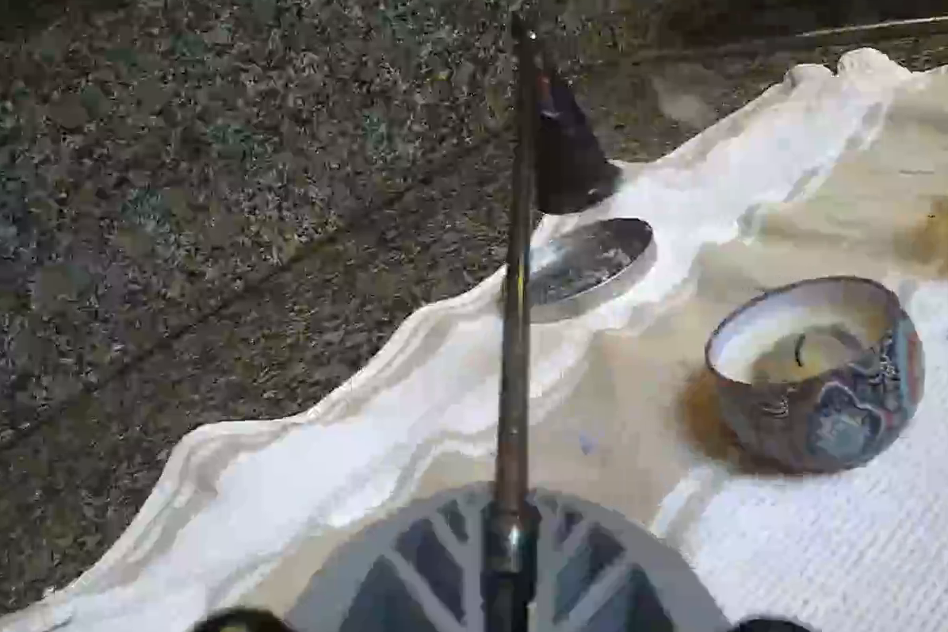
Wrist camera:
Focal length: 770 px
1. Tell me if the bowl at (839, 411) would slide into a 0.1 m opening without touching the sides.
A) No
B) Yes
B
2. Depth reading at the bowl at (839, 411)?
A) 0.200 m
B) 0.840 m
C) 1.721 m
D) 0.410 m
A
